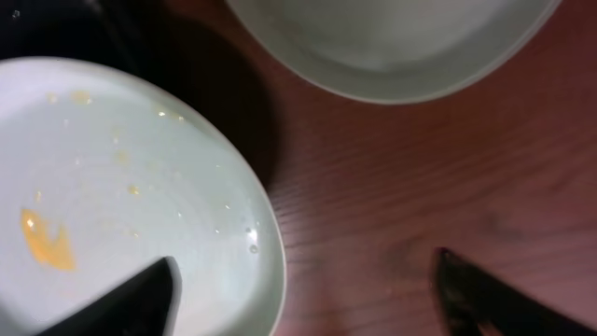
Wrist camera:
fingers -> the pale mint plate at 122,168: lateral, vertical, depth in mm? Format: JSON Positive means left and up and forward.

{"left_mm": 93, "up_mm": 3, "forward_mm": 74}

